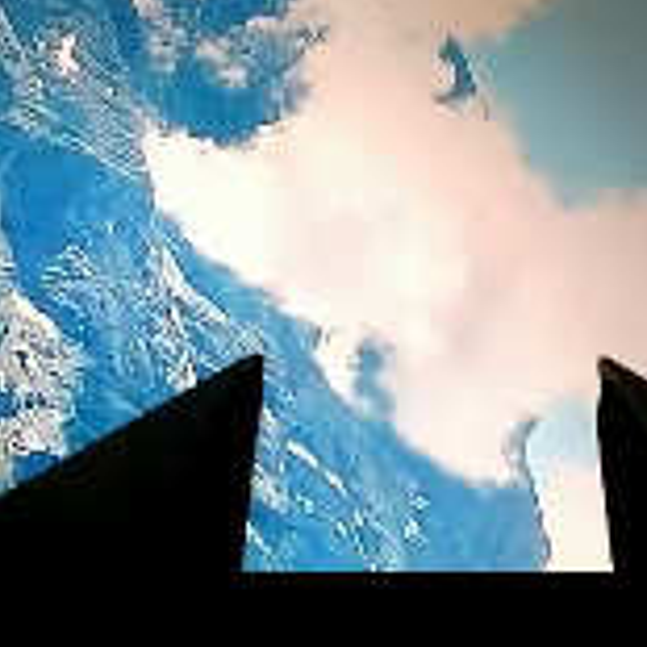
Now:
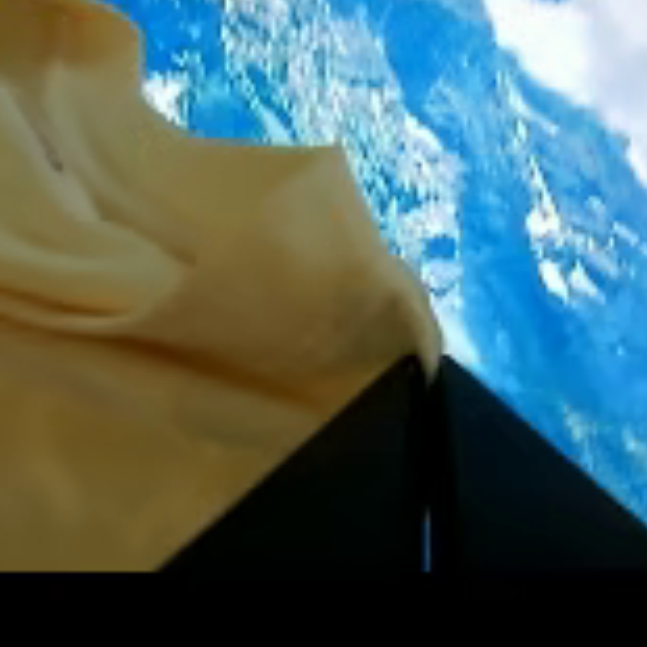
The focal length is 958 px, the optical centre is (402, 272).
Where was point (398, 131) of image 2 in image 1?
[1, 313]
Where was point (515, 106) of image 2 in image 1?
[171, 285]
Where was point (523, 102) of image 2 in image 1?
[183, 280]
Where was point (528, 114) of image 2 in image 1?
[187, 296]
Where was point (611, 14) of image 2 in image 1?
[310, 173]
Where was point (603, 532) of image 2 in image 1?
on the gripper
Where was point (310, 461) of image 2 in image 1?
on the gripper
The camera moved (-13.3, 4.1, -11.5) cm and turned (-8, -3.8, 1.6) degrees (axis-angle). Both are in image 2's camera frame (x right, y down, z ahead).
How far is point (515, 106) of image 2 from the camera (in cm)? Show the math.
Same point in image 1: (171, 285)
Lens distortion: small
Without the rotation = (171, 285) rotated by (8, 3.8, -1.6) degrees = (234, 157)
Shift in x = 234 - 515 = -281 px
Pixels from centre = 234 - 402 = -168 px
Depth = (focal length * move right - pixels from centre * move ahead) / shift = (958 * (-13.3) - (-168) * (-11.5)) / (-281) = (-12741.4 - 1932) / (-281) = -14673.4 / (-281) = 52.2 cm
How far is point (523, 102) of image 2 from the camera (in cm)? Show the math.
Same point in image 1: (183, 280)
Lens distortion: small
Without the rotation = (183, 280) rotated by (8, 3.8, -1.6) degrees = (246, 151)
Shift in x = 246 - 523 = -277 px
Pixels from centre = 246 - 402 = -156 px
Depth = (focal length * move right - pixels from centre * move ahead) / shift = (958 * (-13.3) - (-156) * (-11.5)) / (-277) = (-12741.4 - 1794) / (-277) = -14535.4 / (-277) = 52.5 cm
